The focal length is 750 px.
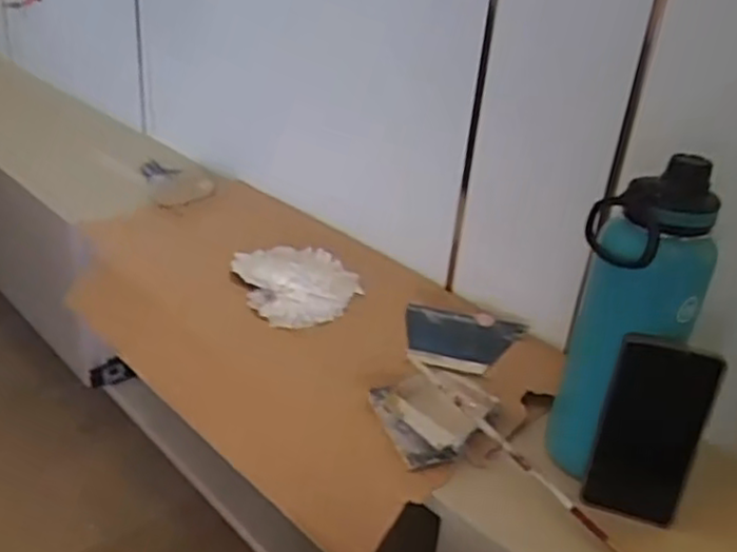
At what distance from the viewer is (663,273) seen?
587 mm

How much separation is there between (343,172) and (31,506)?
0.811m

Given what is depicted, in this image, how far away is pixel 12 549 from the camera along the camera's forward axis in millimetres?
1208

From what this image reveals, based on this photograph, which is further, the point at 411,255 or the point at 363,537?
the point at 411,255

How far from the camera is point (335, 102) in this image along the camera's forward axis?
0.863 metres

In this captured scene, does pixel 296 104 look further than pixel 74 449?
No

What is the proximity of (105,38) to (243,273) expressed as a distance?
0.789 meters

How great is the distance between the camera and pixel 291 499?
2.290 ft

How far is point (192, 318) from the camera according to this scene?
878 mm

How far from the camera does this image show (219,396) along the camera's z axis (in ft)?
2.606

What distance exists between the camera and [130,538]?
1184mm

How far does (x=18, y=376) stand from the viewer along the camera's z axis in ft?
5.018

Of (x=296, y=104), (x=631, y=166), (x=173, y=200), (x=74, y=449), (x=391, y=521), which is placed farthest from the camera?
(x=74, y=449)

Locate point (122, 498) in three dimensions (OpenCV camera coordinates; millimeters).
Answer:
(-425, 386, 1269)

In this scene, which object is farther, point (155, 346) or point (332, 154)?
point (332, 154)

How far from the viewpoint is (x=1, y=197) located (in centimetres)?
123.3

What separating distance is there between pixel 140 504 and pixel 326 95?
0.774m

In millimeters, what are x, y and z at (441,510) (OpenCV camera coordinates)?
(63, 205, 657)

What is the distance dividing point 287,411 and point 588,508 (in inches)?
11.89

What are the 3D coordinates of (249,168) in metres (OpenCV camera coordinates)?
(-0.182, -0.165, 1.132)

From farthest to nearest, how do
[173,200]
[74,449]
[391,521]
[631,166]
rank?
[74,449]
[173,200]
[631,166]
[391,521]

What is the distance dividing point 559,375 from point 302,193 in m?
0.469

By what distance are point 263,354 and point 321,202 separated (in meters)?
0.311
